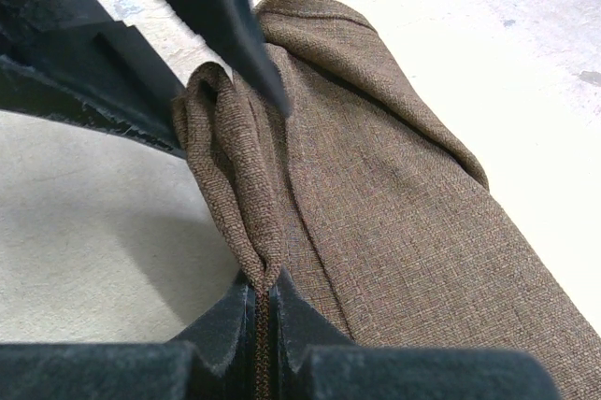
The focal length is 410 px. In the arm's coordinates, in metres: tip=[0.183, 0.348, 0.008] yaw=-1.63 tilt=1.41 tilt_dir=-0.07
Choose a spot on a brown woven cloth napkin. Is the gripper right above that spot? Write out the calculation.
Brown woven cloth napkin: at (348, 198)
Where the gripper would land: (262, 272)
Gap right in the picture ≈ 0.033 m
Gap up in the picture ≈ 0.031 m
Picture right, in the arm's axes = (cos(yaw), sin(yaw)) = (cos(-1.63), sin(-1.63)) = (-0.059, -0.998)
Picture up, in the arm's axes = (-sin(yaw), cos(yaw)) = (0.998, -0.059)
Move = gap right × picture right + gap up × picture up = 0.033 × (-0.059, -0.998) + 0.031 × (0.998, -0.059) = (0.029, -0.035) m
Goal = tip + move = (0.183, 0.348) + (0.029, -0.035) = (0.212, 0.313) m
Distance to move = √(0.029² + (-0.035)²) = 0.045 m
Lined up (within 0.02 m)? 0.045 ≥ 0.02, so no
